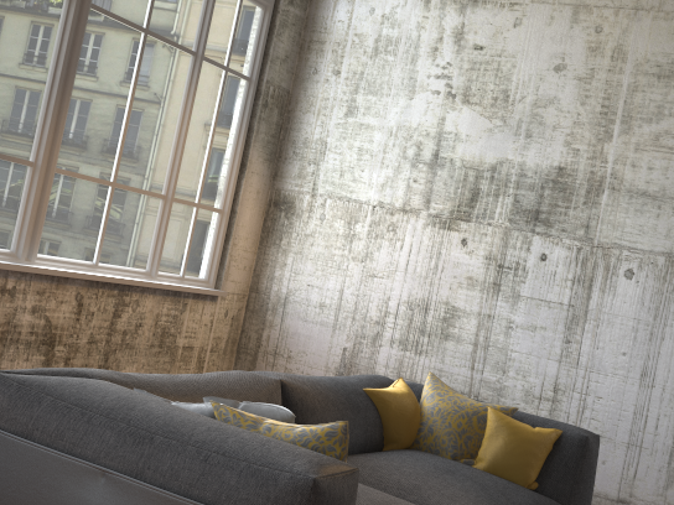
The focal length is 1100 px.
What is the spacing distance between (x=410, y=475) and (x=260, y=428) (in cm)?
136

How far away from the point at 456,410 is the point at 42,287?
2.83 m

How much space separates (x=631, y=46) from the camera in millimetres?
7644

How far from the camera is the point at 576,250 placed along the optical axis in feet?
25.2

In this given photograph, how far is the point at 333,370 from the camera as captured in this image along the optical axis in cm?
840

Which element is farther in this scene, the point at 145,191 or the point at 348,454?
the point at 145,191

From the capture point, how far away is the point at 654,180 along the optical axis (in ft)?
24.6

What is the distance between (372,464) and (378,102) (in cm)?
441

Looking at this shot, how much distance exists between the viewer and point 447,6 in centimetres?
828

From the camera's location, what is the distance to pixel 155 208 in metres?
7.64

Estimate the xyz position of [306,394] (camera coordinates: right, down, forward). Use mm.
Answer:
(-129, 599, 4651)

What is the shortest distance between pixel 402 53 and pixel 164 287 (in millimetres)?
2578

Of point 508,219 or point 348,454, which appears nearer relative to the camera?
point 348,454

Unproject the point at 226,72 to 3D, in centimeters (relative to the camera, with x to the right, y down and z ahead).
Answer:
(-82, -134, 808)

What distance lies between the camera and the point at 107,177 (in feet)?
23.4

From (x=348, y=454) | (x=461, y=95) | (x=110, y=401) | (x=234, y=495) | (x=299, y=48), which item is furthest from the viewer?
(x=299, y=48)

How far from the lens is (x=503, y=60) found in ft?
26.4

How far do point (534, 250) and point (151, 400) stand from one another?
16.2ft

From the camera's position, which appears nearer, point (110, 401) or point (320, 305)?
point (110, 401)

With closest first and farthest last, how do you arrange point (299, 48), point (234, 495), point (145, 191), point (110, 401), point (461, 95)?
point (234, 495), point (110, 401), point (145, 191), point (461, 95), point (299, 48)

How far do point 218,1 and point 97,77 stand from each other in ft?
4.56

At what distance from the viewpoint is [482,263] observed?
313 inches

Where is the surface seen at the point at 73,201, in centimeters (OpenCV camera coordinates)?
(-166, -32, 687)
